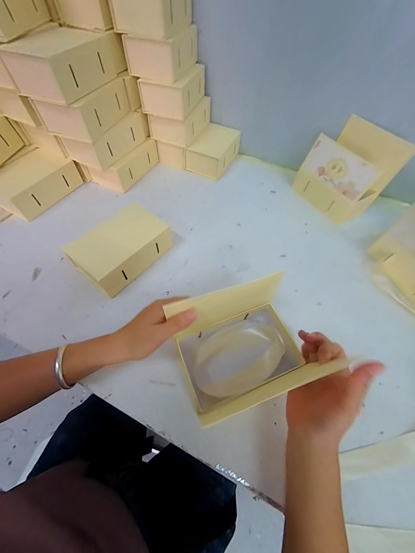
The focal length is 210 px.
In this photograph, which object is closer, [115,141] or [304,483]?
[304,483]

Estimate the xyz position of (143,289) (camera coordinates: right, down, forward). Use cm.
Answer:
(-11.8, 2.5, 39.6)

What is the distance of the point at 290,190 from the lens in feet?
1.883

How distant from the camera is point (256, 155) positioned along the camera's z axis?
65.4 cm

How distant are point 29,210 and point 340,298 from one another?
0.661m

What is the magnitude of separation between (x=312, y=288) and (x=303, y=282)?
19mm

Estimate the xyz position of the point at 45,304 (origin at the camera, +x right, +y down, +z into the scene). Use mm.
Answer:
(-286, 50, 377)

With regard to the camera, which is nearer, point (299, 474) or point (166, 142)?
point (299, 474)

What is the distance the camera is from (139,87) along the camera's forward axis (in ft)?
1.560

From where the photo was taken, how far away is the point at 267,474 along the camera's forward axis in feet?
0.883

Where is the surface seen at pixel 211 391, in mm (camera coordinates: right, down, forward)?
(5, 167, 310)

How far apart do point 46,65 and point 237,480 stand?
25.34 inches

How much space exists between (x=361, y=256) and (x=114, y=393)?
1.761ft

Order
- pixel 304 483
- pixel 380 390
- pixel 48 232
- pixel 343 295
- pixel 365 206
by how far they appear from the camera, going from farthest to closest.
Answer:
1. pixel 365 206
2. pixel 48 232
3. pixel 343 295
4. pixel 380 390
5. pixel 304 483

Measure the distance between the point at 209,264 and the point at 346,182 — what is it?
1.130 ft

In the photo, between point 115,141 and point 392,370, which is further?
point 115,141

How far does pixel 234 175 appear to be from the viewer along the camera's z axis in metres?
0.591

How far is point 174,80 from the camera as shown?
0.449 metres

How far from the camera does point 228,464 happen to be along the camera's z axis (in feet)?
0.899

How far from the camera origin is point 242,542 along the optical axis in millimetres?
767

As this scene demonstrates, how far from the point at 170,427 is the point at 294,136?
0.726 meters

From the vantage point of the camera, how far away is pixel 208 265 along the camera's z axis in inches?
17.04

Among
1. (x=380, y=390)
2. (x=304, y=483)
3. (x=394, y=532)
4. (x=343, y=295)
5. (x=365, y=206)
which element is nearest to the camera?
(x=304, y=483)
